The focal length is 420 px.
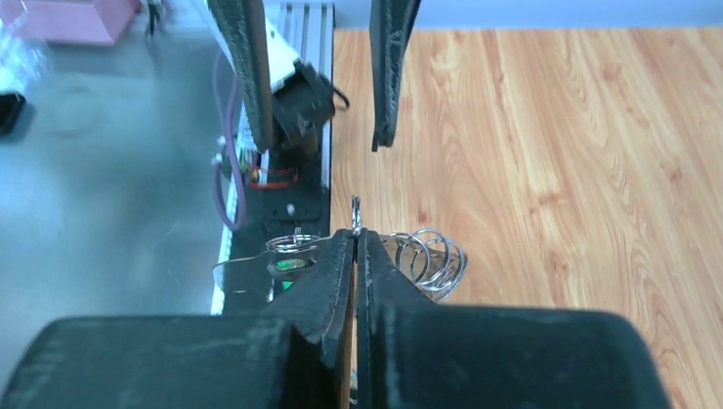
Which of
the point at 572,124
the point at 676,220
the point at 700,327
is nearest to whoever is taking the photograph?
the point at 700,327

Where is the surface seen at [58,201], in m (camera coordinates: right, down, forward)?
(-0.393, -0.004, 0.532)

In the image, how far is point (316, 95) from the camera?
1.461 ft

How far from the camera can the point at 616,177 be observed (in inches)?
22.10

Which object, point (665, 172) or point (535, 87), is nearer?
point (665, 172)

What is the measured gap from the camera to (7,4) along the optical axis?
1.918ft

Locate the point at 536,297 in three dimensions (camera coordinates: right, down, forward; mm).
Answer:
(202, 106, 487)

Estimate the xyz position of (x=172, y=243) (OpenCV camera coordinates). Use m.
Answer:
(-0.230, 0.047, 0.506)

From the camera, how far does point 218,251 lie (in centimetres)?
50.2

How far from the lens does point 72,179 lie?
1.796ft

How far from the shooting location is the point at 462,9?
2.333 feet

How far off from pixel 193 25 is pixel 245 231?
1.307ft

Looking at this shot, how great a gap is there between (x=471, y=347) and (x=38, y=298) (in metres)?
0.591

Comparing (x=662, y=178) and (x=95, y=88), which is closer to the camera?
(x=662, y=178)

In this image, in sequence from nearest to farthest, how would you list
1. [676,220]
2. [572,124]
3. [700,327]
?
[700,327] < [676,220] < [572,124]

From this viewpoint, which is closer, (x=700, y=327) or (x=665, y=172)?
(x=700, y=327)

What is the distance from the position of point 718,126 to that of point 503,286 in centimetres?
42.1

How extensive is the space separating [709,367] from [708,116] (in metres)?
0.365

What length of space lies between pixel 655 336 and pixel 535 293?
0.132m

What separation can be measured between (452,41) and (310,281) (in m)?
0.663

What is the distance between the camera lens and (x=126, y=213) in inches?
20.69

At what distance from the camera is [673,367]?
1.490ft

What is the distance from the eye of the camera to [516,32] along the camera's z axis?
27.00 inches
